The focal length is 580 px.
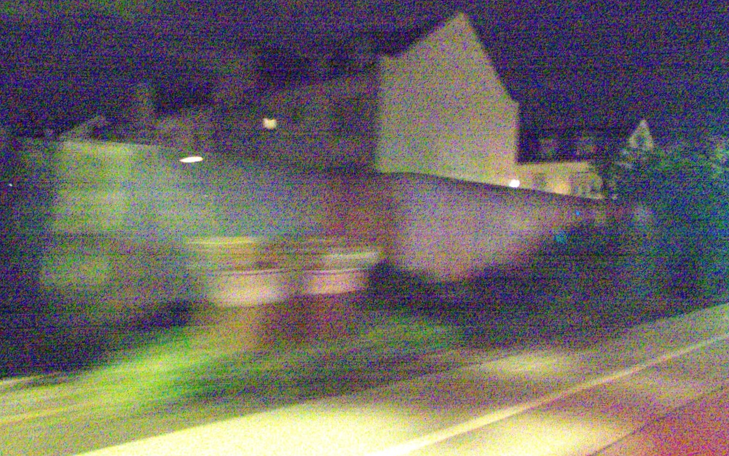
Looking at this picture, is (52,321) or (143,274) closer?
(143,274)

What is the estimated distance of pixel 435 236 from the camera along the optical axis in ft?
24.8

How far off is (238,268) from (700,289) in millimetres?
9490

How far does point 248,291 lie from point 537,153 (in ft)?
136

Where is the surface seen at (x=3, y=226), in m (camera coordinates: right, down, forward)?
(-4.36, -0.02, 6.79)

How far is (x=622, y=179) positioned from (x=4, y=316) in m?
19.6

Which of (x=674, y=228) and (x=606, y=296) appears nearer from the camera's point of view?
(x=606, y=296)

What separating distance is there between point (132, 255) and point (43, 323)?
5.50 feet

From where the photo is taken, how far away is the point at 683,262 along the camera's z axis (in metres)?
11.3

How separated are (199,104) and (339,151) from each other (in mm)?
11136

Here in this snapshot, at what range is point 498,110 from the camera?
27.7m

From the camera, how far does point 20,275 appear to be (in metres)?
6.71

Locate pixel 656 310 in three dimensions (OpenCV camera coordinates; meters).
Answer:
(4.67, 1.28, 9.46)

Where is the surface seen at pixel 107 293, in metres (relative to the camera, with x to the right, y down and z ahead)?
(-2.36, 0.58, 5.22)

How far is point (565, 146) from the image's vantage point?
140 ft

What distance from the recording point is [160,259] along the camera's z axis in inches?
214

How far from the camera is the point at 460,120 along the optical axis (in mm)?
25492

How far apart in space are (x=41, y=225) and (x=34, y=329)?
3.67ft

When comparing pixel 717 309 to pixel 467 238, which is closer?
pixel 467 238

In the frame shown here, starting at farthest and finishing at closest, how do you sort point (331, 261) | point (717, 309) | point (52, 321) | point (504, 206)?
point (717, 309) → point (504, 206) → point (52, 321) → point (331, 261)

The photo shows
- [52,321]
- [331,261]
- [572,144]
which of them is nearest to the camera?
[331,261]

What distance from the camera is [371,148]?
879 inches

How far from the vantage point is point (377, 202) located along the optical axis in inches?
286
